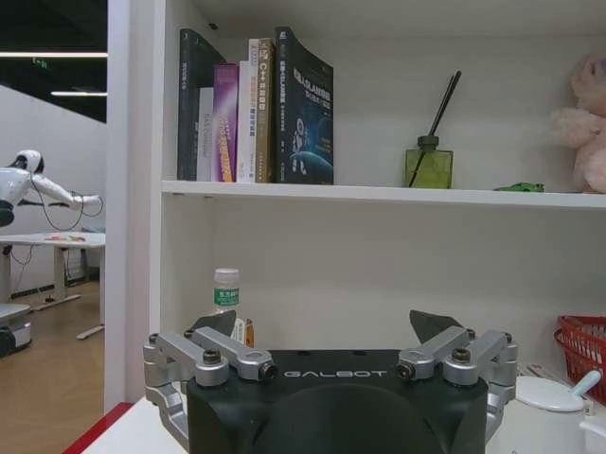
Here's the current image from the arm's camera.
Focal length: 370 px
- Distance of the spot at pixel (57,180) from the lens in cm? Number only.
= 389.8
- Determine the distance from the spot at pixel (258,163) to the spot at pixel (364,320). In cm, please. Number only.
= 40.9
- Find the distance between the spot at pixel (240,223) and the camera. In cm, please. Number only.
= 81.7
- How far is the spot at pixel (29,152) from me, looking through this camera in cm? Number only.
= 273.9
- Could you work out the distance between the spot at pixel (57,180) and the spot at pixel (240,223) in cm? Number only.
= 398.1
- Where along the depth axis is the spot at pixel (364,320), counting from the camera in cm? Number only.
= 79.6
